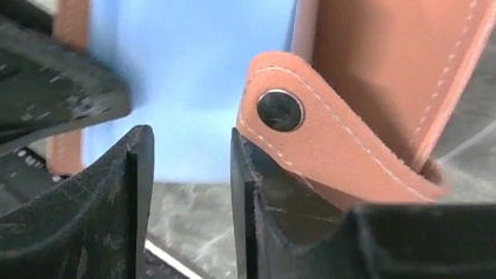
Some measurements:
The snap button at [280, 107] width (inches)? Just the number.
0.5
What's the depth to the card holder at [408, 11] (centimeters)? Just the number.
12.8
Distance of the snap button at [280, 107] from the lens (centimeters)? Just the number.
13.0
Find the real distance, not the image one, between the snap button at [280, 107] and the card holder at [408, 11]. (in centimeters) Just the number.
4.0
